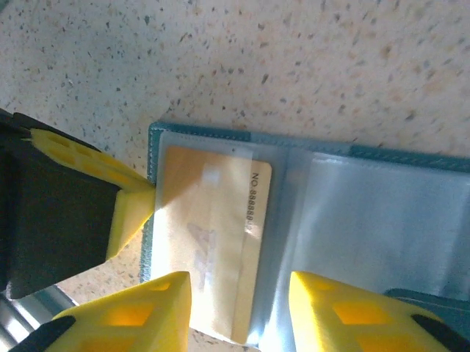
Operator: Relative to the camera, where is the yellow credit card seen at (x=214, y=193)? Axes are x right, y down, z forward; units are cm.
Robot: -0.9, 0.7, 12.8
